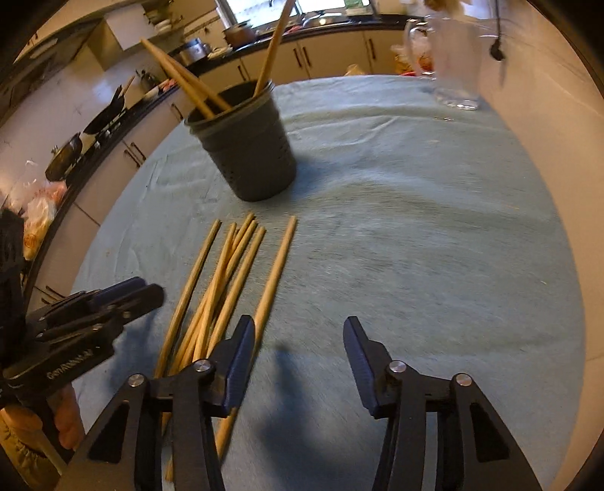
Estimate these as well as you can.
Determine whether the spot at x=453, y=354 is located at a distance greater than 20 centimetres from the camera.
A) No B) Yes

A) No

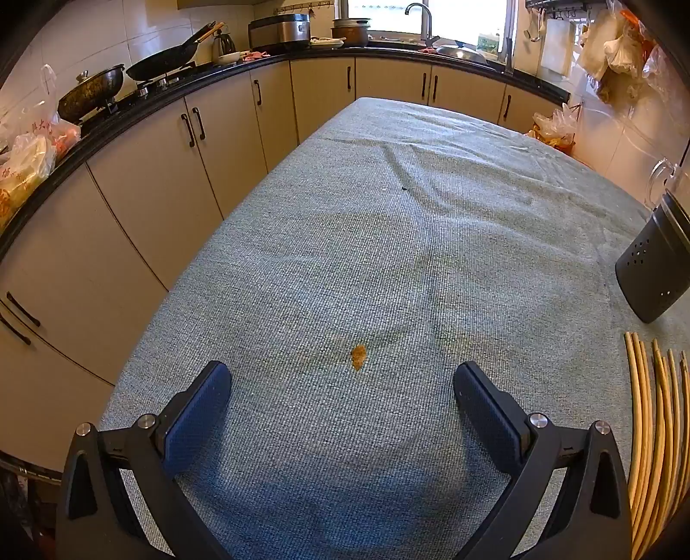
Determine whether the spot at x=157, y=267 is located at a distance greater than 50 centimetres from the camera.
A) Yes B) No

A) Yes

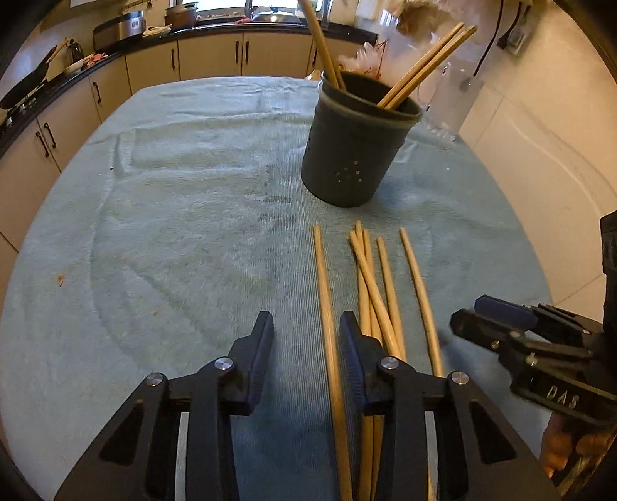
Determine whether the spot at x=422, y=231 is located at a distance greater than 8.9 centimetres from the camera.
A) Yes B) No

A) Yes

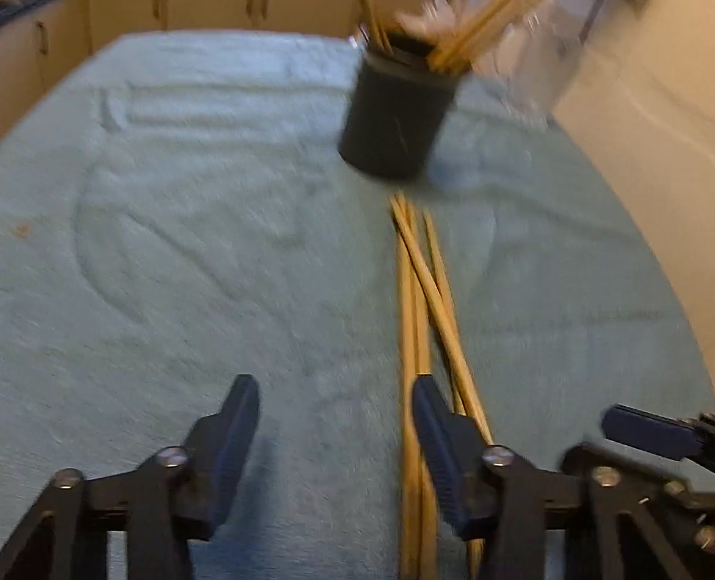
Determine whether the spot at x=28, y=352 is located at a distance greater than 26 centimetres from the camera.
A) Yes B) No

B) No

